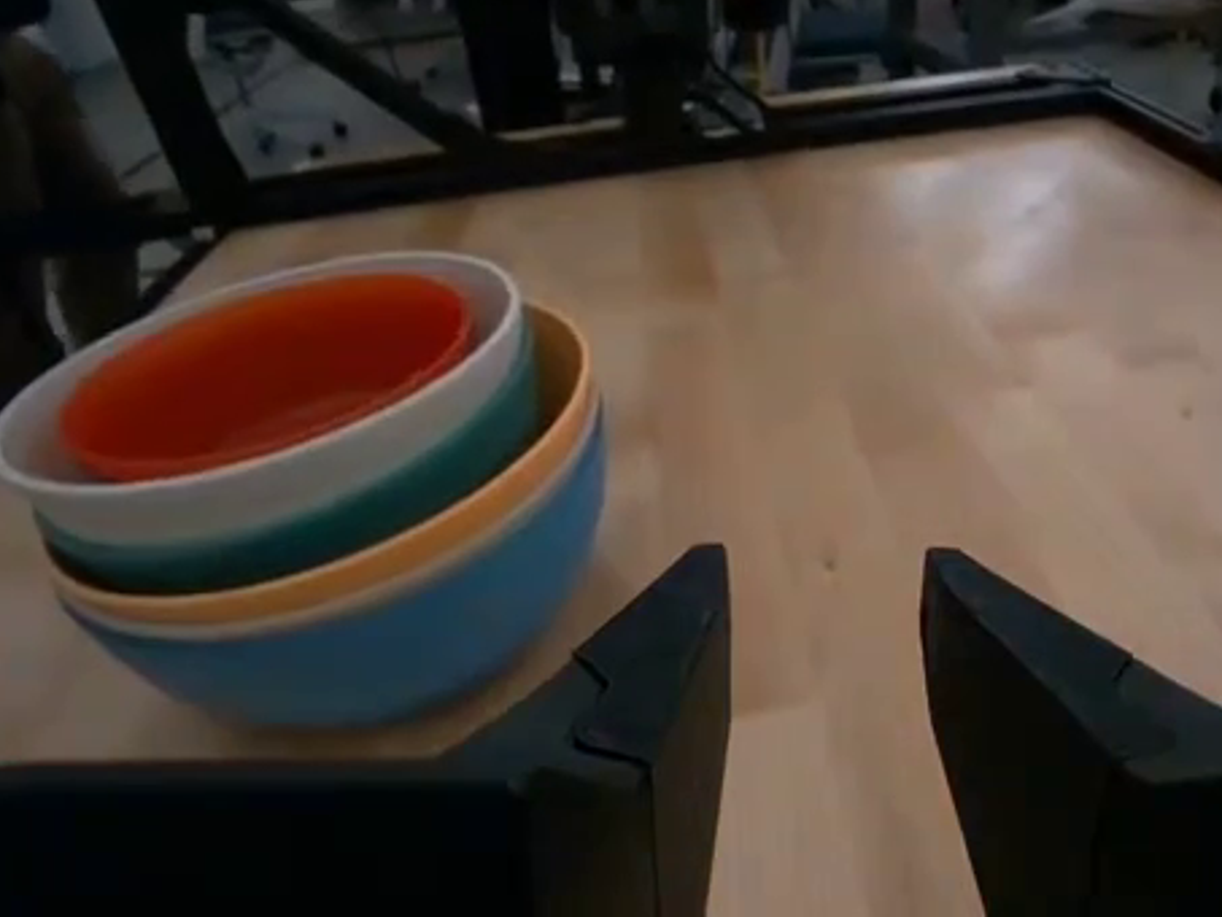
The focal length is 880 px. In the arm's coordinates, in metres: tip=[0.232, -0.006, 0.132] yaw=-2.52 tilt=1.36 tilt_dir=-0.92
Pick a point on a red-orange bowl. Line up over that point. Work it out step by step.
Red-orange bowl: at (263, 370)
Where the gripper would land: below the image
Offset right in the image: about -0.183 m
Offset up in the image: about 0.189 m
Image right, in the arm's axes = (cos(yaw), sin(yaw)) = (cos(-2.52), sin(-2.52)) = (-0.813, -0.582)
Image up, in the arm's axes = (-sin(yaw), cos(yaw)) = (0.582, -0.813)
Move = offset right * image right + offset up * image up = -0.183 * (-0.813, -0.582) + 0.189 * (0.582, -0.813) = (0.259, -0.047) m
New position = tip + move = (0.232, -0.006) + (0.259, -0.047) = (0.491, -0.053) m
Distance to move = sqrt(0.259^2 + (-0.047)^2) = 0.263 m
Lined up already (within 0.02 m)? 0.263 >= 0.02, so no
